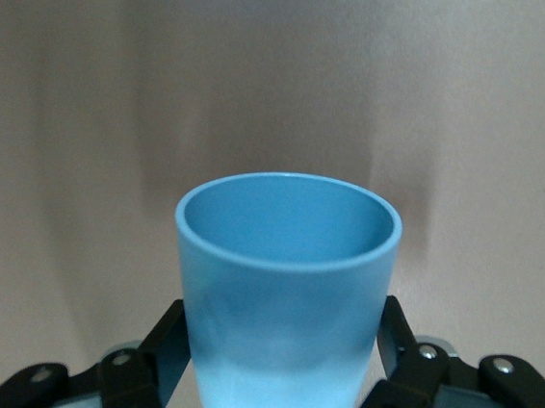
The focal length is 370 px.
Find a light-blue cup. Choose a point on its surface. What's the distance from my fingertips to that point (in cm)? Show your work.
Where the fingertips would meet: at (286, 314), depth ≈ 16.4 cm
Light-blue cup: at (287, 254), depth ≈ 16.7 cm
Forward = object depth − fingertip depth = 16.7 − 16.4 = 0.3 cm
Right of the fingertips ≈ 0.0 cm
Down from the fingertips ≈ -2.6 cm
Total distance = √(forward² + right² + down²) = √(0.3² + 0.0² + (-2.6)²) = 2.6 cm
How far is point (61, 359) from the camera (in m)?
0.194
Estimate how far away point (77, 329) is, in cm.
19.2
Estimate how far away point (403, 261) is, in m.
0.178
